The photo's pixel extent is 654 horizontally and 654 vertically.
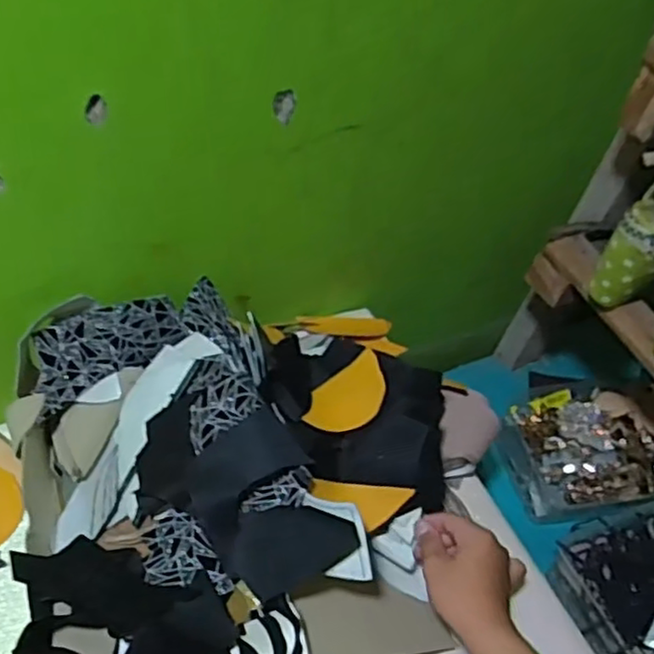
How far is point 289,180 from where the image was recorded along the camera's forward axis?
0.634m

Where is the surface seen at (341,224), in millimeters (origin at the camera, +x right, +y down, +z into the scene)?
(7, -90, 725)

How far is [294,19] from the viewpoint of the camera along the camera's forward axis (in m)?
0.560

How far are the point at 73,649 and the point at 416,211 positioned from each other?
21.42 inches

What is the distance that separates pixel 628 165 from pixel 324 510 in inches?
18.52

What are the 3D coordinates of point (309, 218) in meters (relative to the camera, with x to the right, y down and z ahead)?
(-0.024, -0.092, 0.694)

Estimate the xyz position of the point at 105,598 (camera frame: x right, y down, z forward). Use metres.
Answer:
(-0.167, 0.204, 0.460)

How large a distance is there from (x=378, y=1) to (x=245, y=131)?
0.127 metres

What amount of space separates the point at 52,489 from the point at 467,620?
377mm

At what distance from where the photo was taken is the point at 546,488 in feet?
2.680

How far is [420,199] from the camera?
75.3cm

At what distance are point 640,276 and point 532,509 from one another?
0.300m

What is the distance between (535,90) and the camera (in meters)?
0.694

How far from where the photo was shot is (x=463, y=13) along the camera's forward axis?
620 millimetres

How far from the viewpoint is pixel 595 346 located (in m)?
0.990

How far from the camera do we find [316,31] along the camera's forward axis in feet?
1.873

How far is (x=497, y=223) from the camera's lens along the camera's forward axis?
0.824 m

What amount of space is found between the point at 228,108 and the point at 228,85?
1.6 centimetres
